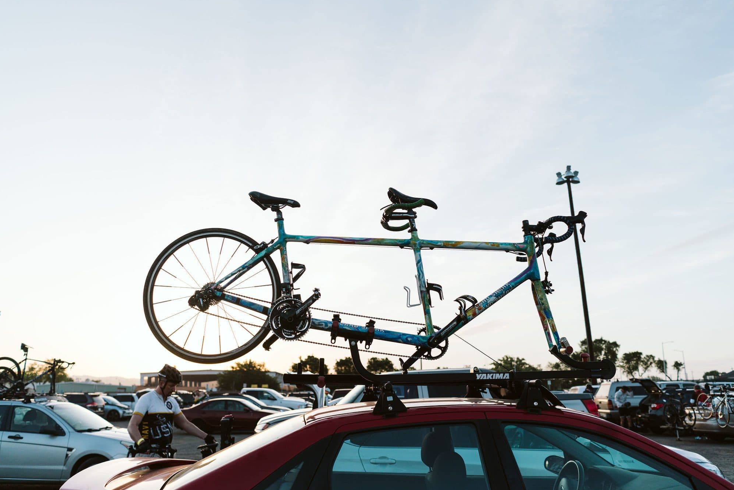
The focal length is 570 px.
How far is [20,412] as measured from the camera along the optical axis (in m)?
9.50

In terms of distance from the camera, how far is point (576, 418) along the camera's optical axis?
2678 mm

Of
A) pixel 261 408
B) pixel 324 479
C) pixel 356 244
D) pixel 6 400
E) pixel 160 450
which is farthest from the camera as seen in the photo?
pixel 261 408

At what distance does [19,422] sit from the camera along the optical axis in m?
9.44

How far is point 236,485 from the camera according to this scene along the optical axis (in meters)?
2.30

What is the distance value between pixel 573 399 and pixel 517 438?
6.06m

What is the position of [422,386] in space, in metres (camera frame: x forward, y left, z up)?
(7.93, -0.76, -1.96)

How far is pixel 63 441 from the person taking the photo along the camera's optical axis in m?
9.22

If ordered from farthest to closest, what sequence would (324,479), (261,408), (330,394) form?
1. (261,408)
2. (330,394)
3. (324,479)

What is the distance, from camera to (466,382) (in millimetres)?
2817

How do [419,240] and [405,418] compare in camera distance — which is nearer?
[405,418]

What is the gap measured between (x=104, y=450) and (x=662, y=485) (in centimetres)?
880

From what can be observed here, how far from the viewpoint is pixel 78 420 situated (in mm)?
9718

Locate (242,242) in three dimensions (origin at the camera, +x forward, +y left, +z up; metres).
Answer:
(4.37, 0.95, 0.01)

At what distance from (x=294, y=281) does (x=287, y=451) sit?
1906 millimetres

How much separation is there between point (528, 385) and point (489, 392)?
1.26 meters

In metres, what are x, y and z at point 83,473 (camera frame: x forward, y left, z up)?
(3.11, 1.54, -1.24)

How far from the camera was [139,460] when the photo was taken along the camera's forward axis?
135 inches

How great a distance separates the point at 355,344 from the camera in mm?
2919

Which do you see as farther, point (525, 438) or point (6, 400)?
point (6, 400)

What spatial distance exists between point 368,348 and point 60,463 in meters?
7.62

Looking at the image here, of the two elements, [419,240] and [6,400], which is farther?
[6,400]

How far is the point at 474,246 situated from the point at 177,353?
7.70ft
